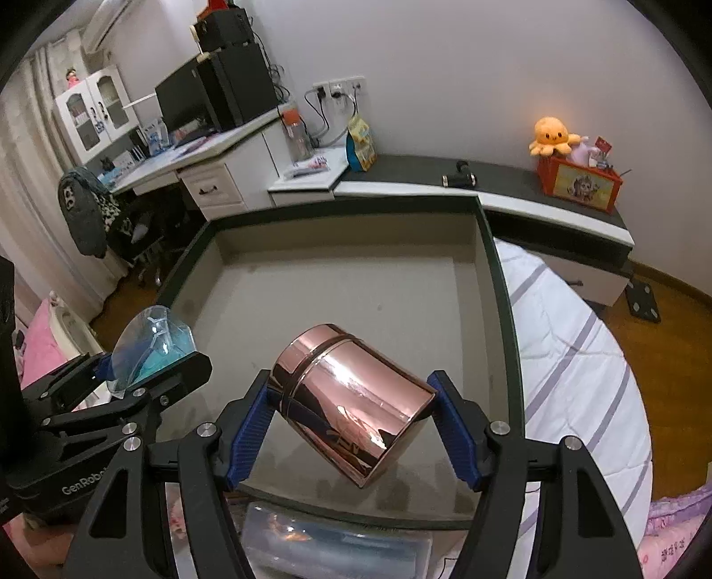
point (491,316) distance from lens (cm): 16.9
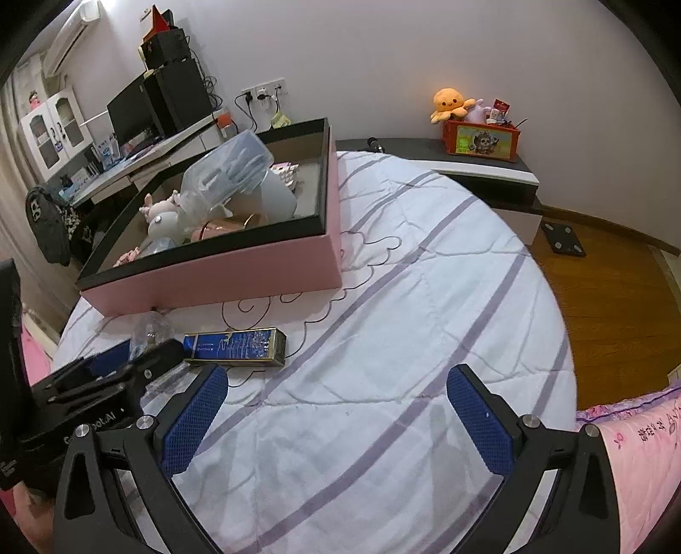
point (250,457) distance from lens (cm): 11.6
